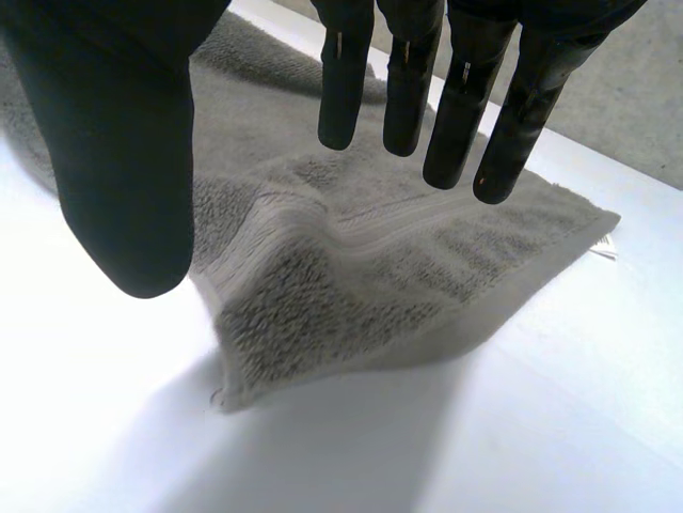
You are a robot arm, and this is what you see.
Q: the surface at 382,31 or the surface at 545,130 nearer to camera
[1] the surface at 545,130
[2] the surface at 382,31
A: 1
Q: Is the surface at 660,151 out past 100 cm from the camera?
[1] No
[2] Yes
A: 1
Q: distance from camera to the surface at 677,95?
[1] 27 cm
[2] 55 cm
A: 2
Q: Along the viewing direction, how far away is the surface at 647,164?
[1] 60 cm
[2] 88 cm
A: 1
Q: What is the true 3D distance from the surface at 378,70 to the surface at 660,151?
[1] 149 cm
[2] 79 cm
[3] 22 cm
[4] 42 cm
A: 4
